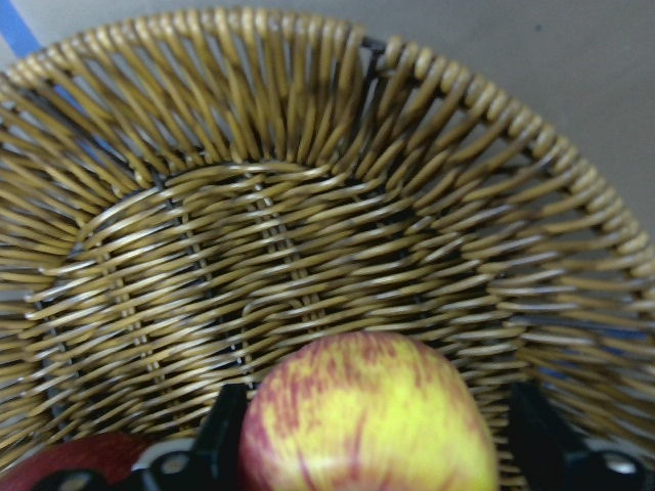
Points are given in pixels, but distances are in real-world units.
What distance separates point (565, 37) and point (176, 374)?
0.168 metres

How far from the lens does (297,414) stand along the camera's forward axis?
0.348 feet

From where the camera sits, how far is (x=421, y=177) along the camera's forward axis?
0.136 meters

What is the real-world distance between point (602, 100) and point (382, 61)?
0.075 metres

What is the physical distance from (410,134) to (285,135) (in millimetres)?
37

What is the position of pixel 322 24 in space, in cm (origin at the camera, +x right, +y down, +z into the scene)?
(-0.2, -5.0, 10.6)

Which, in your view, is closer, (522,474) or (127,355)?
(522,474)

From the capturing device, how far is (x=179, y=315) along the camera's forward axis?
16.6cm

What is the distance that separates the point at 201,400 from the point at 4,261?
0.265 feet

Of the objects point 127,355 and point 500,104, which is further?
point 127,355

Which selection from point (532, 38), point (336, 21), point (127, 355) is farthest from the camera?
point (127, 355)

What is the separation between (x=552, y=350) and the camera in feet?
0.480

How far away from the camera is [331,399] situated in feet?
0.348

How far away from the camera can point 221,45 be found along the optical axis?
113mm

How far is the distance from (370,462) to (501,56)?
0.117 m

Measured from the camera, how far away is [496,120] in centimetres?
10.8

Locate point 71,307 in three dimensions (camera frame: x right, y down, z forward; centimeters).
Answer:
(-9.4, 2.2, 17.2)

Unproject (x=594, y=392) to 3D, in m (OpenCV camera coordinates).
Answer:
(0.077, 0.043, 0.139)

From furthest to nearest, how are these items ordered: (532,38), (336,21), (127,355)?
1. (127,355)
2. (532,38)
3. (336,21)

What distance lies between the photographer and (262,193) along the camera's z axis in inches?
5.98

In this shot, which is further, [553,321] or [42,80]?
[553,321]

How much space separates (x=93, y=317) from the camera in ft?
0.558
